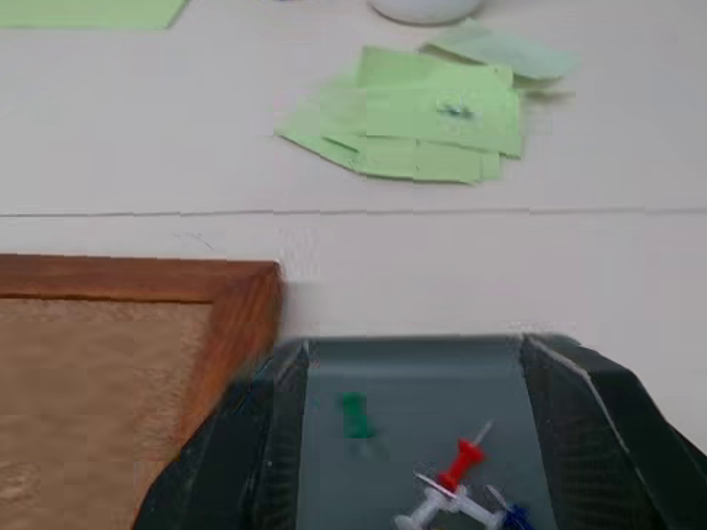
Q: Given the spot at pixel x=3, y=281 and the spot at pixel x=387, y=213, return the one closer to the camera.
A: spot at pixel x=3, y=281
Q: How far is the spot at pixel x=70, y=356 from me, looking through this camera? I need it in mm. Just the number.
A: 175
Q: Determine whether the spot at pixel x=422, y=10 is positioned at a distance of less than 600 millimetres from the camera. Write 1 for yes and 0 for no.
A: 1
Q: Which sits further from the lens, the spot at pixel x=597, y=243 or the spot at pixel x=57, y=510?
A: spot at pixel x=597, y=243
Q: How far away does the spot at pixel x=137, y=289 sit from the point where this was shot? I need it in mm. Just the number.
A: 192
